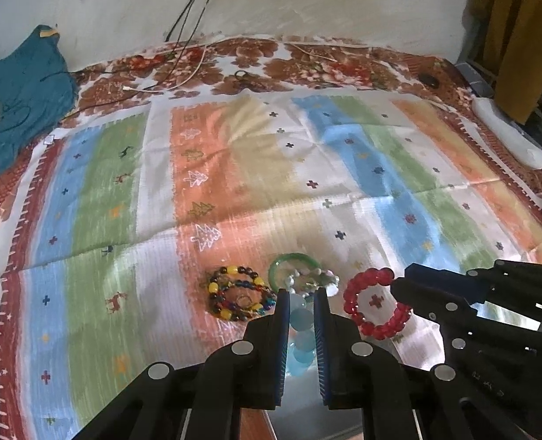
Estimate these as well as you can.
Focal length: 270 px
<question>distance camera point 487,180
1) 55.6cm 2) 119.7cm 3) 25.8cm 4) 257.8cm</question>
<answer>1) 55.6cm</answer>
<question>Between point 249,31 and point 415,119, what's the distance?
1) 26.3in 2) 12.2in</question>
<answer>1) 26.3in</answer>
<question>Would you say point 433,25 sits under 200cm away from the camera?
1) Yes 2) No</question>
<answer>1) Yes</answer>
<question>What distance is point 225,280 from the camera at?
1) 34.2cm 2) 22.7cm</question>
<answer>1) 34.2cm</answer>
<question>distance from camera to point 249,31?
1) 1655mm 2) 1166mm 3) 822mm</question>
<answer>3) 822mm</answer>
